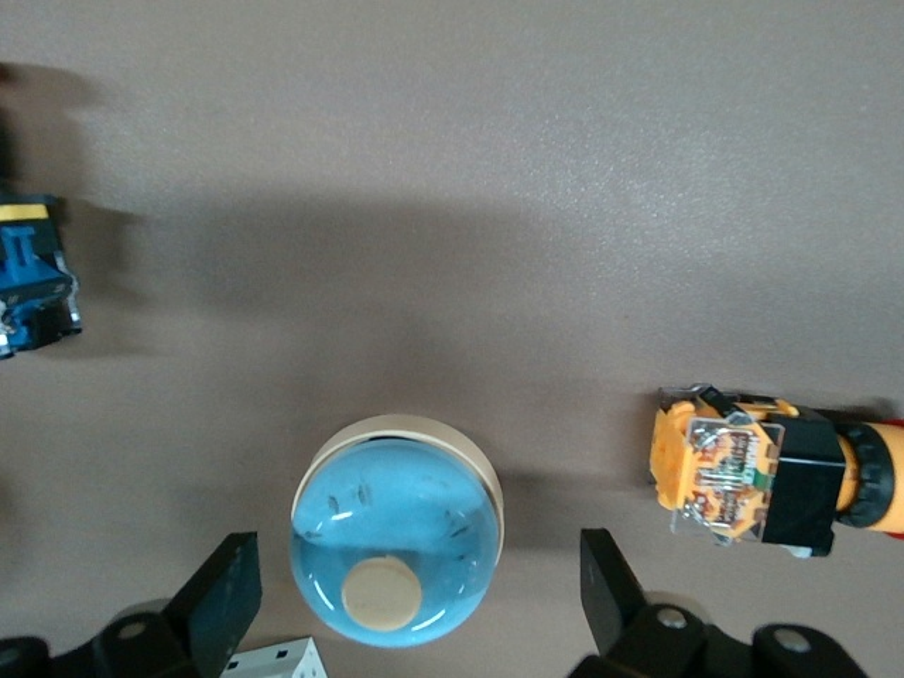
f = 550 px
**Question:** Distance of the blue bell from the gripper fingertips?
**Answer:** 2.9 cm

